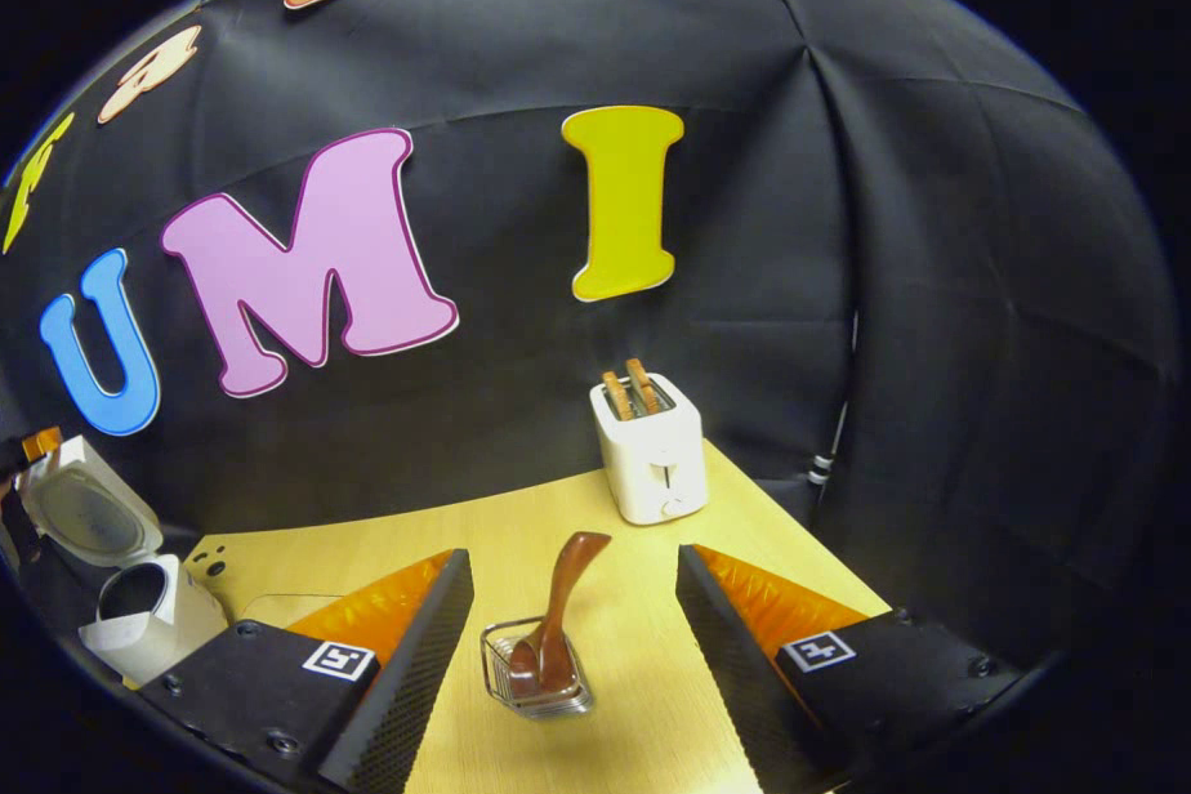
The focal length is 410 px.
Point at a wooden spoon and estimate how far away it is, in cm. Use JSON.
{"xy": [556, 615], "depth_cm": 29.8}
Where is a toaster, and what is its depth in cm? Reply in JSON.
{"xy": [650, 449], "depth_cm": 48.0}
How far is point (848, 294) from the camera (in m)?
0.513
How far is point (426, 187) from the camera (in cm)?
41.8
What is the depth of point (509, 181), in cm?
44.2
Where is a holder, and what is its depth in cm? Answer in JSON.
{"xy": [536, 672], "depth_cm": 26.7}
